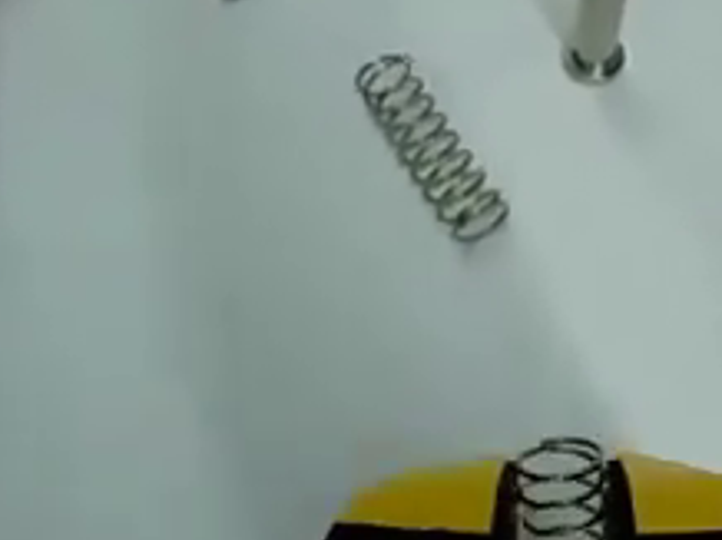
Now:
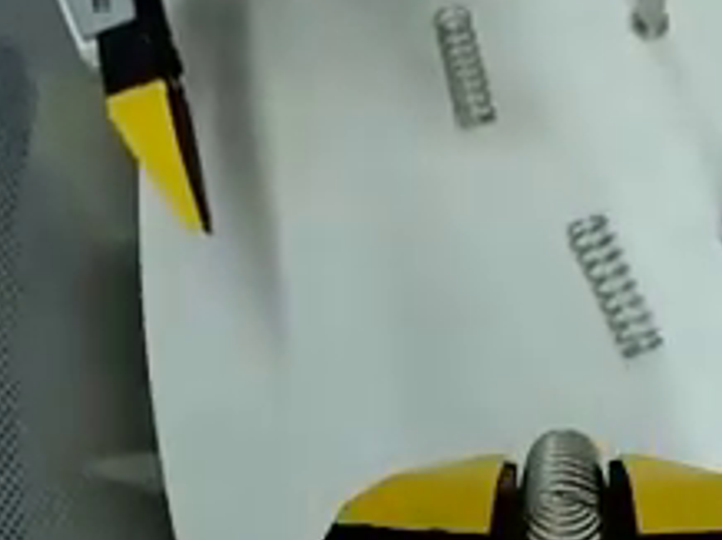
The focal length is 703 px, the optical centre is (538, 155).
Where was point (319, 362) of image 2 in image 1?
[61, 311]
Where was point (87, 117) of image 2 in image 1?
out of view
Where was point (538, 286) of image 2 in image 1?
[326, 164]
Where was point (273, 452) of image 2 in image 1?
[19, 443]
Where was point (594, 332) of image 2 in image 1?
[409, 213]
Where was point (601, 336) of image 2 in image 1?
[419, 216]
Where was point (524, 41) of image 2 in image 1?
out of view
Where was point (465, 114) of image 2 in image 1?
out of view
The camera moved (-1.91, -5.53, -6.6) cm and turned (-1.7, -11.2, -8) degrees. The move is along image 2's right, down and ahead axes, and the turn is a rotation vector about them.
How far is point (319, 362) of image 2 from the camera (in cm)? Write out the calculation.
Same point in image 1: (61, 311)
Lens distortion: too large to triangulate
Depth by eye ≈ 24.3 cm
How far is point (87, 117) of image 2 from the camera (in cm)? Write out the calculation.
Same point in image 1: out of view, so can't triangulate
Depth by eye ≈ 30.7 cm
